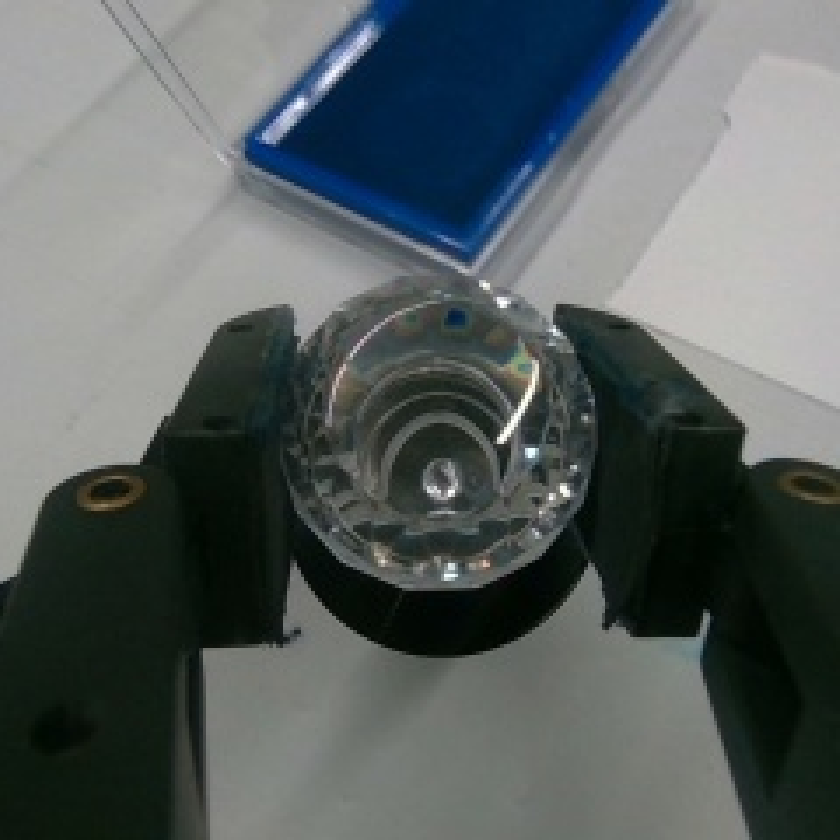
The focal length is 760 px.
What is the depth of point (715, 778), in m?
0.156
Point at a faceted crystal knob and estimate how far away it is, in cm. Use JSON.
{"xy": [439, 446], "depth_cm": 9.5}
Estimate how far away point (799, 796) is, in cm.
6.3
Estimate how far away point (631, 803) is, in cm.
15.6
